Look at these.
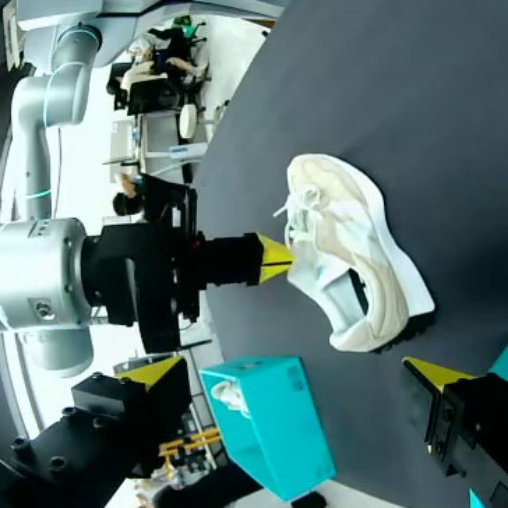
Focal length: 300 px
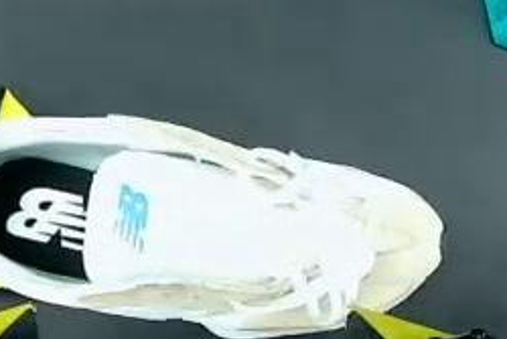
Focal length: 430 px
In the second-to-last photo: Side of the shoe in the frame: right.
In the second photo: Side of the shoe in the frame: left.
